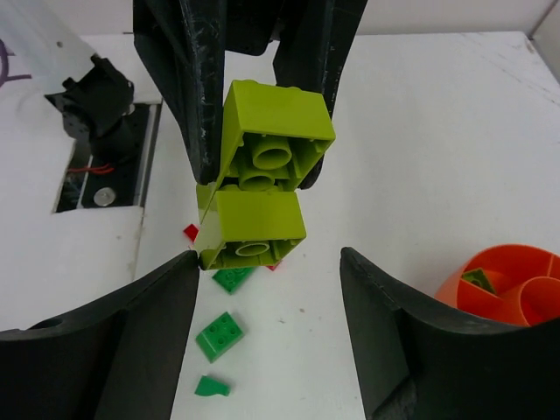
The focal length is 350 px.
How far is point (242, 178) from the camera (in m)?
0.121
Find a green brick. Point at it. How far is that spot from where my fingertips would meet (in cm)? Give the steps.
Where the fingertips would meet: at (269, 257), depth: about 14.9 cm
Green brick: at (216, 339), depth: about 37.6 cm
Forward = object depth - fingertip depth = 37.6 - 14.9 = 22.7 cm
Right of the fingertips: about -6.6 cm
Down from the fingertips: about 11.9 cm
Total distance = sqrt(forward^2 + right^2 + down^2) = sqrt(22.7^2 + (-6.6)^2 + 11.9^2) = 26.5 cm
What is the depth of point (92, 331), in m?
0.069
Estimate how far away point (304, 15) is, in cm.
13.4
